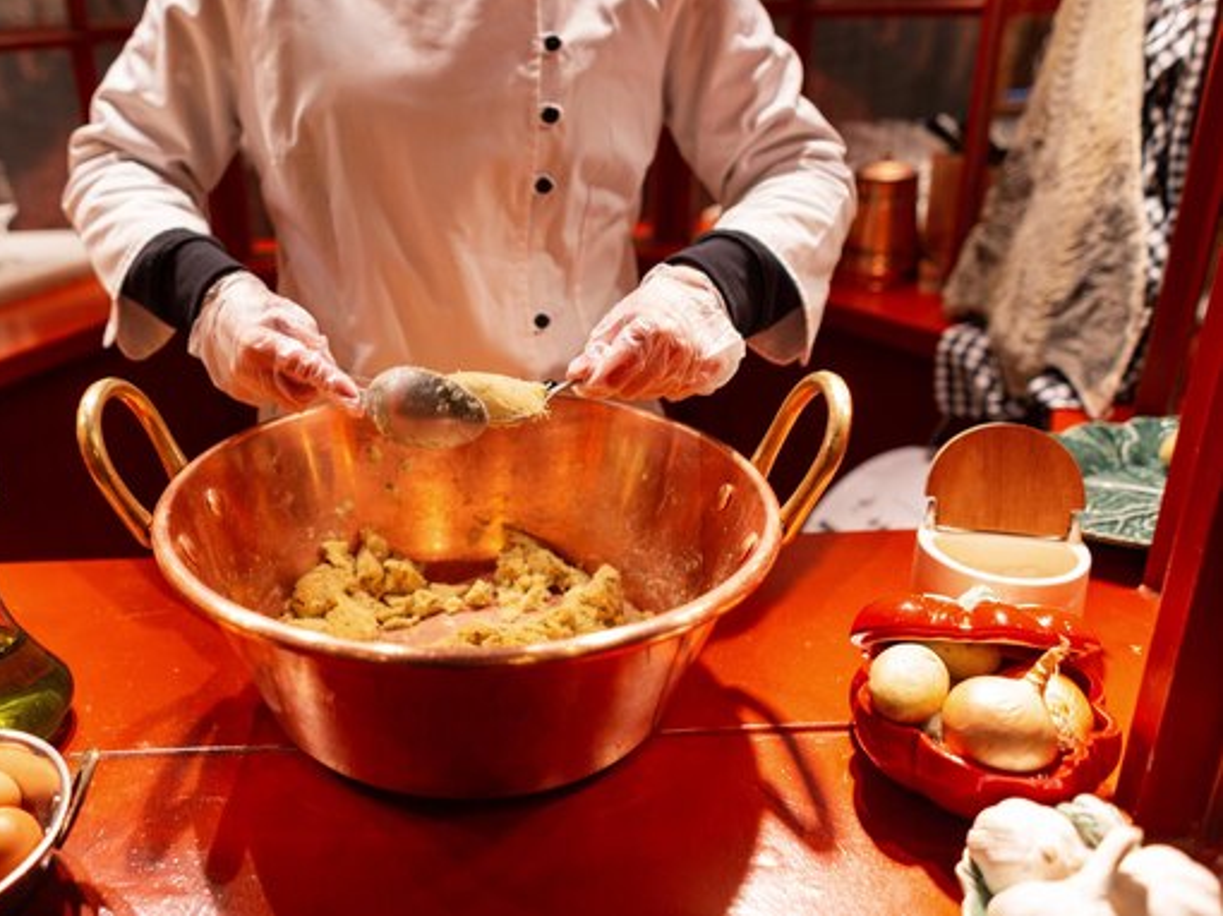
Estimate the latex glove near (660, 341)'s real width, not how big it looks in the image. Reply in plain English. A grasp on the latex glove near (660, 341) requires a jaw opening of about 3 inches.
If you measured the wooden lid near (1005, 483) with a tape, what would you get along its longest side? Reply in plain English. The longest measurement of the wooden lid near (1005, 483) is around 4 inches.
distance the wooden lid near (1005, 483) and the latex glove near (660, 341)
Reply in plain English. The 3D distance between the wooden lid near (1005, 483) and the latex glove near (660, 341) comes to 10 inches.
